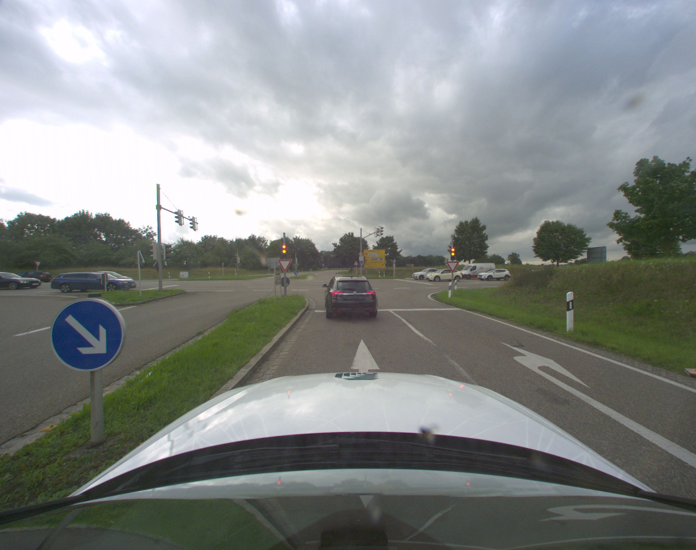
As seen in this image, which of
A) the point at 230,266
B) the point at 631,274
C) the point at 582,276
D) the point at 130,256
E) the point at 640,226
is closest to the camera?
the point at 631,274

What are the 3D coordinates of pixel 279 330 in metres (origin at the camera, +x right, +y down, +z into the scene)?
(-1.86, 1.42, 6.58)

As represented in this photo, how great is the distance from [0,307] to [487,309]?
76.5ft

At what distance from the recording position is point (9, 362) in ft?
17.0

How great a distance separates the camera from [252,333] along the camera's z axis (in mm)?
6046

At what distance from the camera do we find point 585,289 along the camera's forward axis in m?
10.1

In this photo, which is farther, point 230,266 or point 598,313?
point 230,266

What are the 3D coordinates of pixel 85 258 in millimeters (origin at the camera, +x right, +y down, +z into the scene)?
(-49908, -2705, 48652)

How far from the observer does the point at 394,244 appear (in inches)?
2215

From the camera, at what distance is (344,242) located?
231ft

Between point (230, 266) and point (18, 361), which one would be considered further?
point (230, 266)

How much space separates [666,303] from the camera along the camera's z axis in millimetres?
7146

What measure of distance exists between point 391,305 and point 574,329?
22.6 feet

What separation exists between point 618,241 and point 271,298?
20.4 m

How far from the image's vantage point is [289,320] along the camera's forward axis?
7.82m

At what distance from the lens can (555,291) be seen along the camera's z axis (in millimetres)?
11457

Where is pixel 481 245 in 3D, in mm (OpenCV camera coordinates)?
(24269, -5279, 49052)

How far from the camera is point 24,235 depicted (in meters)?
47.9

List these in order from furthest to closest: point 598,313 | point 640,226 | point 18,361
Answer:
point 640,226 → point 598,313 → point 18,361

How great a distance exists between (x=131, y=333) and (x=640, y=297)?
12222 millimetres

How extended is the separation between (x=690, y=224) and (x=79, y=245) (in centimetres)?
8162

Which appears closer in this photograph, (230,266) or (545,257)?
(545,257)

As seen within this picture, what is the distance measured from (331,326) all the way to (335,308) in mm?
782
